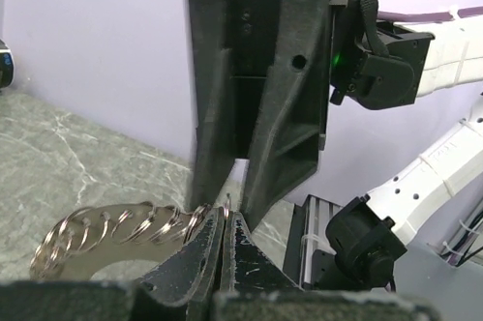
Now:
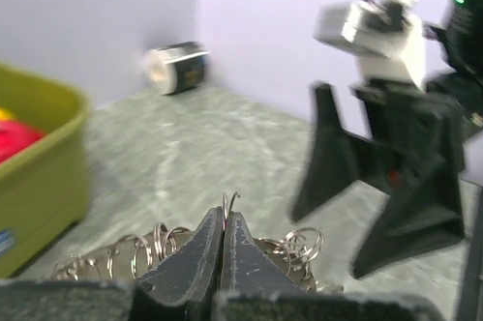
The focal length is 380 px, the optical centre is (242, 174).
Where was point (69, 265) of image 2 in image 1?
out of view
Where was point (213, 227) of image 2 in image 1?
on the gripper
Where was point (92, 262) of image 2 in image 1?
out of view
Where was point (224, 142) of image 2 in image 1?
[25, 153]
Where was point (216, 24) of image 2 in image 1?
[28, 22]
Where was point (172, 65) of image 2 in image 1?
out of view
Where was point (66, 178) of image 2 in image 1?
out of view
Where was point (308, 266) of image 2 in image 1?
hidden
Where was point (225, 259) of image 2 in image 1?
on the gripper
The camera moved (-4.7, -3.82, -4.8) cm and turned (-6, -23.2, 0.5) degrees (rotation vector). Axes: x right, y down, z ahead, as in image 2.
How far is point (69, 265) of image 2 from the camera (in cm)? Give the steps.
Same point in image 1: out of view, so can't triangulate
Depth ≈ 46.5 cm
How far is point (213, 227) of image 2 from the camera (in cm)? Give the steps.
Same point in image 1: it moves with the camera, so can't triangulate
Depth ≈ 12.1 cm
